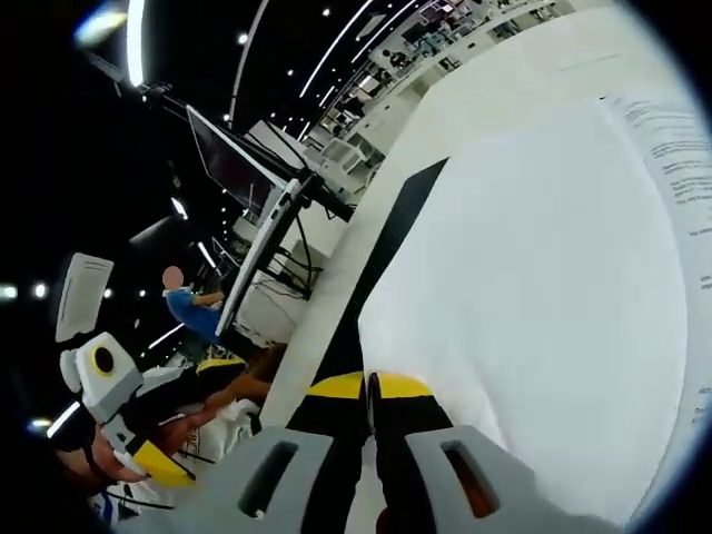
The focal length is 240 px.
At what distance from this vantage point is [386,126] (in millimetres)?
2157

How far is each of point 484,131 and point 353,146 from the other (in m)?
2.87

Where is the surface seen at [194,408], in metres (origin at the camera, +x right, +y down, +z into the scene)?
(-0.158, 0.126, 0.147)

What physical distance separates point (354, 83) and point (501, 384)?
18.375ft

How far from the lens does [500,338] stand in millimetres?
103

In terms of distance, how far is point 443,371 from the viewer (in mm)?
122

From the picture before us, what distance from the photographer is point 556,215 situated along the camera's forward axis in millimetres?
103

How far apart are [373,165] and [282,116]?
3088 mm

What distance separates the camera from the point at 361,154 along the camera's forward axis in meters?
2.70

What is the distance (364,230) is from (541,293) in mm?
290

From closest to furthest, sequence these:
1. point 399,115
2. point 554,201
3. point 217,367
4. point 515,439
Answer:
point 515,439 < point 554,201 < point 217,367 < point 399,115

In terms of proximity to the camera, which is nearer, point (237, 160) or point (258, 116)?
point (237, 160)

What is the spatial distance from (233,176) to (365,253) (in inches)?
13.09

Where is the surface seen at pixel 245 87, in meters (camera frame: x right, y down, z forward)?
(-1.987, -3.079, 2.600)

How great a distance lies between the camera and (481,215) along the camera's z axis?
0.16 meters

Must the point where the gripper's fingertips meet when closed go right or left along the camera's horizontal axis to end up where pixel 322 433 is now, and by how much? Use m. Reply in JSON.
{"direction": "left", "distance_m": 0.017}

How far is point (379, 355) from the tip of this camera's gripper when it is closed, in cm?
5.0

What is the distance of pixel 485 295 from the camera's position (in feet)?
0.41

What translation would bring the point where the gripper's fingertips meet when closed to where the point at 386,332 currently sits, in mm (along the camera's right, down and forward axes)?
(13, -14, 59)

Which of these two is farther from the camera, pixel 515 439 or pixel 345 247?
pixel 345 247

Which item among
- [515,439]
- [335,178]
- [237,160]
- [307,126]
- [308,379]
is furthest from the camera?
[307,126]

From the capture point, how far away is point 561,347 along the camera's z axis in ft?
0.24

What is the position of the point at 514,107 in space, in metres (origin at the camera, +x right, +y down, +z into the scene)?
(0.186, -0.206, 0.193)

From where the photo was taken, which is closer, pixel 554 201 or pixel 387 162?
pixel 554 201

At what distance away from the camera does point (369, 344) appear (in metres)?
0.19

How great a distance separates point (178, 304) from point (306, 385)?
1.94 metres

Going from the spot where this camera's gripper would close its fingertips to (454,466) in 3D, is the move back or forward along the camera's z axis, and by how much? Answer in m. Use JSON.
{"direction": "back", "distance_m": 0.077}
